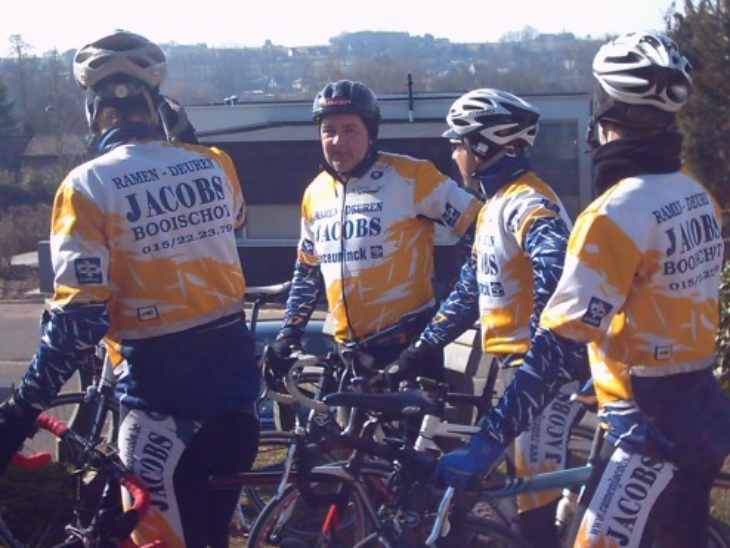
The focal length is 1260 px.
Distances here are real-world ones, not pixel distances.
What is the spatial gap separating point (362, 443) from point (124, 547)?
32.1 inches

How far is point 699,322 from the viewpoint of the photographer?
3.48 metres

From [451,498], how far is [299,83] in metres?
43.9

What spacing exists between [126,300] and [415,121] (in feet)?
102

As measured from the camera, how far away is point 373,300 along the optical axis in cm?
535

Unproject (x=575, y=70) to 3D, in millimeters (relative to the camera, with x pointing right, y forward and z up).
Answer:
(6443, 38572, 6244)

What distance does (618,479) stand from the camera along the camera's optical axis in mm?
3485

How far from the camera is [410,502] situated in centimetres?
385

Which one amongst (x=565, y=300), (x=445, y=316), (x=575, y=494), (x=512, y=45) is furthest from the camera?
(x=512, y=45)

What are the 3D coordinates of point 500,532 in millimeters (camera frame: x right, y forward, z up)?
(428, 4012, -819)

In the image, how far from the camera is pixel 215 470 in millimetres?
3683

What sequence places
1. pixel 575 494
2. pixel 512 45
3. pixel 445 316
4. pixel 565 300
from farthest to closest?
pixel 512 45 > pixel 445 316 > pixel 575 494 > pixel 565 300

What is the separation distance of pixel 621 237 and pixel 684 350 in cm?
38

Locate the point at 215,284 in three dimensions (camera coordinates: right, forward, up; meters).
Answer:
(-0.43, 3.63, -0.03)

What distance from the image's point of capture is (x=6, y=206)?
55901 millimetres

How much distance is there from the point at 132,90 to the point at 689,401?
1840mm

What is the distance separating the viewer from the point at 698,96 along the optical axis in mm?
30269

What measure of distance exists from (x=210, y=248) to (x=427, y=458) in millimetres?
938

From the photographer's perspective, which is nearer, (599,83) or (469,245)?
(599,83)

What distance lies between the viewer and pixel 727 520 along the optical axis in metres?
4.69

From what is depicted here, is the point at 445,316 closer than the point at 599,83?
No

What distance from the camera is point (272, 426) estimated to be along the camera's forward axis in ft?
23.7
